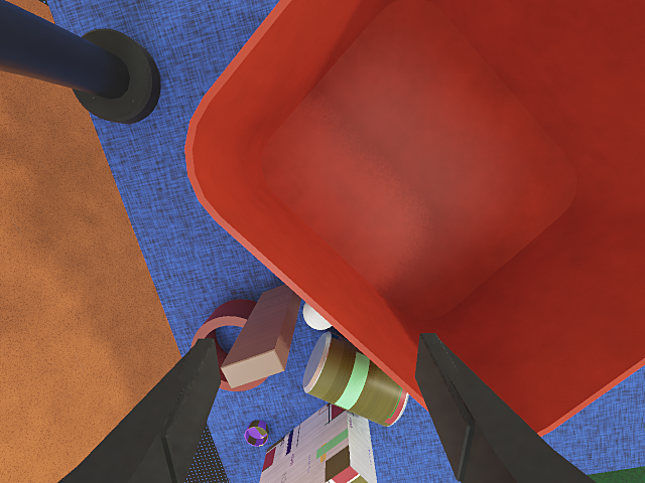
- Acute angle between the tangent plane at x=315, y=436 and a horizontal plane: 90°
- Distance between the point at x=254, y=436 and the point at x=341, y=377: 20.2 cm
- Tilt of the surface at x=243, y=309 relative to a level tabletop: 90°
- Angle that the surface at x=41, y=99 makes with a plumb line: 0°
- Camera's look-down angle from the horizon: 77°
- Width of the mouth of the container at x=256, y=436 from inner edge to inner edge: 3.1 cm
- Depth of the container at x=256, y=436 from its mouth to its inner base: 1.0 cm
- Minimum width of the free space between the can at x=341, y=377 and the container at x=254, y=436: 10.9 cm
